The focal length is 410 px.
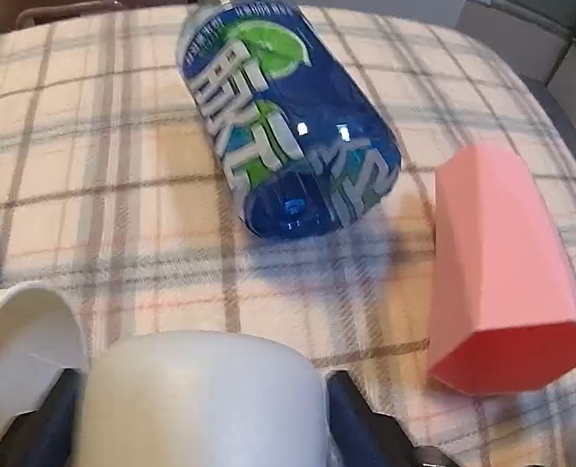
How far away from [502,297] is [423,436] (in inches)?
2.58

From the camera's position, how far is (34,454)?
62 mm

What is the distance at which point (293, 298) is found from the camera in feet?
0.543

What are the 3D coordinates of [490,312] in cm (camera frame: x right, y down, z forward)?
(6.5, 2.3, 11.7)

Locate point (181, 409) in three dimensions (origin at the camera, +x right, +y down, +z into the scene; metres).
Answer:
(-0.023, 0.040, 0.083)

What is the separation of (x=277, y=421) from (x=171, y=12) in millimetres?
289

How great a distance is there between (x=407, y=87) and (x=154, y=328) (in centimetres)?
22.3

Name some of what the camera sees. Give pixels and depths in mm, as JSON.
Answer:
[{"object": "plaid tablecloth", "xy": [113, 188], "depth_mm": 178}]

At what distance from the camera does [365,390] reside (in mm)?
150

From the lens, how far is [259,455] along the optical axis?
0.081m

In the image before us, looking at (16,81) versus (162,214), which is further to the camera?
(16,81)

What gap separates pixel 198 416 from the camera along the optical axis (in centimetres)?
8.3

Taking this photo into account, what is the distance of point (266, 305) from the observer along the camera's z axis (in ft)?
0.529

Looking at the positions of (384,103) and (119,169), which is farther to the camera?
(384,103)

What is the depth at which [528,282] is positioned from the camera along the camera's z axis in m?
0.119

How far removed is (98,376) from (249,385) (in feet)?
0.126

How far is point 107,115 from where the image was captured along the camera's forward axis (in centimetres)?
20.3

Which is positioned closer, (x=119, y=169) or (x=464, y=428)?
(x=464, y=428)
